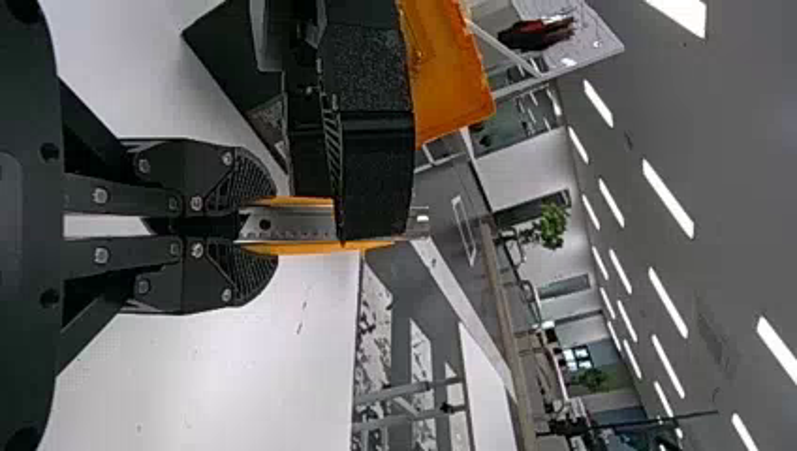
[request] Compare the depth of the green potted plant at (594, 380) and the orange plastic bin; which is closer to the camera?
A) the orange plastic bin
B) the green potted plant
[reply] A) the orange plastic bin
